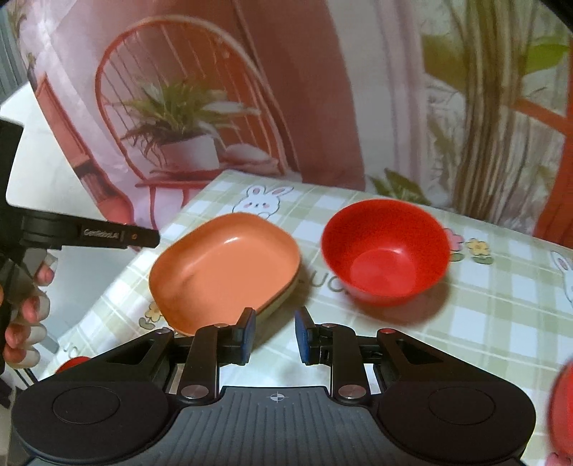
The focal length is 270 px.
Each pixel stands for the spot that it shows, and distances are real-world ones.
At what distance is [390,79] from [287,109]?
0.513 ft

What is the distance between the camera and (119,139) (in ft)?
1.708

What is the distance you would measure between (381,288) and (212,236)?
20.4cm

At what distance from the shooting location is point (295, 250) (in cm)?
25.8

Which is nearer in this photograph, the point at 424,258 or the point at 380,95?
the point at 424,258

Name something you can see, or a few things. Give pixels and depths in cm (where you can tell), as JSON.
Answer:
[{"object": "checked tablecloth", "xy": [501, 323]}, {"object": "red bowl", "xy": [385, 250], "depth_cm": 27.0}]

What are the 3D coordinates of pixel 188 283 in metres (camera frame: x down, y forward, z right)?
(0.039, 0.298, -0.099)

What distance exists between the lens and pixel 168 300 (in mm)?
274

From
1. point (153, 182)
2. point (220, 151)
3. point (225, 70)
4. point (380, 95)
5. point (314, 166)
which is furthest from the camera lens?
point (153, 182)

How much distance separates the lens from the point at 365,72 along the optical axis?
0.837 feet

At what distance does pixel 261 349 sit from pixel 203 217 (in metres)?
0.242

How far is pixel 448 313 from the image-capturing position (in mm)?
208

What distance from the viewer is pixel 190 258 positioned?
0.314 m

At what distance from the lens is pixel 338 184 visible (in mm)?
430

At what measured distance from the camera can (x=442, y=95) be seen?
227 millimetres

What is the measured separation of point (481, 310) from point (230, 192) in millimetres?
401

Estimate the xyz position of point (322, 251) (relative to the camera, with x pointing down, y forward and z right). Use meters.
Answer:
(0.001, 0.231, 0.042)

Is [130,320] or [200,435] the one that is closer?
[200,435]
